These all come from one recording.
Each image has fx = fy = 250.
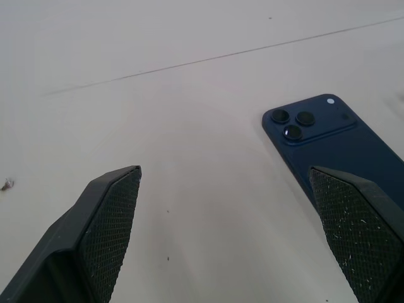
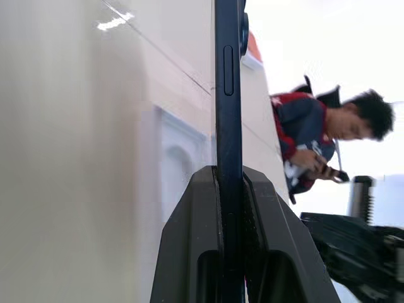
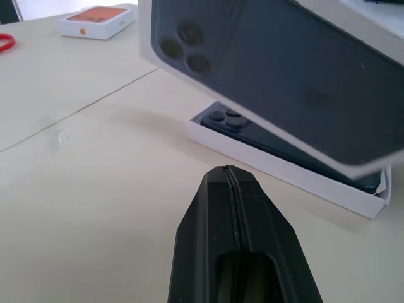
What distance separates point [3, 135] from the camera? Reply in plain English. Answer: From where the picture was taken, point [3, 135] is about 246mm away.
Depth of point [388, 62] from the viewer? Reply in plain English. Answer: Relative to the camera, point [388, 62] sits at a depth of 99mm.
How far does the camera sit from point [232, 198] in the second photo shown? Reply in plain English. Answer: The camera's distance to point [232, 198] in the second photo shown comes out to 78mm.
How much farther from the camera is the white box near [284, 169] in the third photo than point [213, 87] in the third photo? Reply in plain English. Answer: The depth gap between point [213, 87] in the third photo and the farther white box near [284, 169] in the third photo is 60mm.
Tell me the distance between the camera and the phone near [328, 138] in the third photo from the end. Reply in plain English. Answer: The phone near [328, 138] in the third photo from the end lies at roughly 193mm from the camera.
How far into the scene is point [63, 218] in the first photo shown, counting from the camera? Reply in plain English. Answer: Relative to the camera, point [63, 218] in the first photo shown sits at a depth of 64mm.
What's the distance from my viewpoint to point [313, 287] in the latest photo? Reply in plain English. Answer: The camera sees point [313, 287] in the latest photo at a depth of 54mm.
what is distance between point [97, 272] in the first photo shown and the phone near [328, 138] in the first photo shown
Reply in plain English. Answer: Point [97, 272] in the first photo shown and the phone near [328, 138] in the first photo shown sit about 185mm from each other.
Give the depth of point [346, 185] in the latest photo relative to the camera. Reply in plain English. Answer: Measured from the camera, point [346, 185] in the latest photo is 180mm away.
